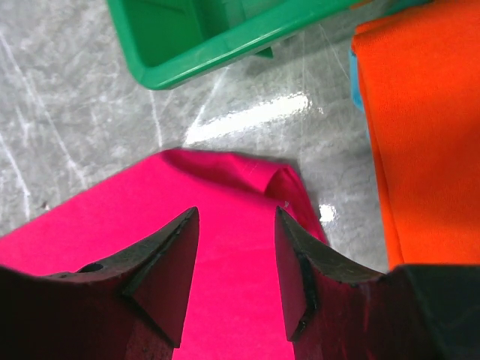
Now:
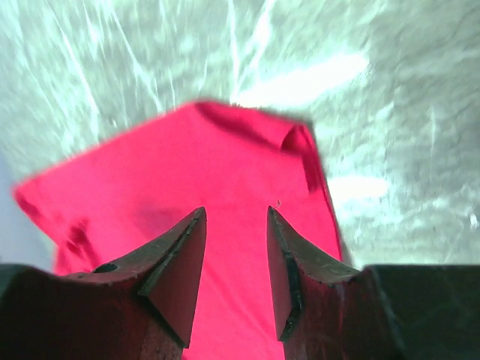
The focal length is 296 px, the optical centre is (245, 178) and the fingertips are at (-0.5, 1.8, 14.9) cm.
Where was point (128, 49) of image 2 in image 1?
[61, 143]
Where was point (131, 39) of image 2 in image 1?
[64, 135]
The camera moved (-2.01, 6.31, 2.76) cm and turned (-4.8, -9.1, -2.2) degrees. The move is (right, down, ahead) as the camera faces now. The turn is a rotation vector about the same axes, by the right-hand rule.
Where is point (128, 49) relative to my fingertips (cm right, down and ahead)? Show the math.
Match in image 1: (61, 143)
Lens distortion: small
With the camera's turn undone = (61, 143) rotated by (4.8, 9.1, 2.2) degrees = (121, 116)
Shift in y = 116 - 49 = 67 px
Pixels from centre = 116 - 178 = -62 px
Depth = (focal length * move down - pixels from centre * move ahead) / shift = (296 * 6.31 - (-62) * 2.76) / 67 = (1867.76 - (-171.12)) / 67 = 2038.88 / 67 = 30.4 cm
Right of the camera ≈ -12.2 cm
Down from the camera ≈ -13.4 cm
From the fingertips = (right, down, depth) - fingertips = (-12.2, -13.4, 30.4) - (-0.5, 1.8, 14.9) = (-11.7, -15.2, 15.5) cm
Between the fingers? no
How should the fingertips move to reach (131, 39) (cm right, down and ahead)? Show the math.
Match in image 1: (64, 135)
Lens distortion: small
With the camera's turn undone = (64, 135) rotated by (4.8, 9.1, 2.2) degrees = (123, 108)
Shift in y = 108 - 39 = 69 px
Pixels from centre = 108 - 178 = -70 px
Depth = (focal length * move down - pixels from centre * move ahead) / shift = (296 * 6.31 - (-70) * 2.76) / 69 = (1867.76 - (-193.2)) / 69 = 2060.96 / 69 = 29.9 cm
Right of the camera ≈ -11.7 cm
Down from the camera ≈ -14.2 cm
From the fingertips = (right, down, depth) - fingertips = (-11.7, -14.2, 29.9) - (-0.5, 1.8, 14.9) = (-11.2, -16.0, 15.0) cm
Between the fingers? no
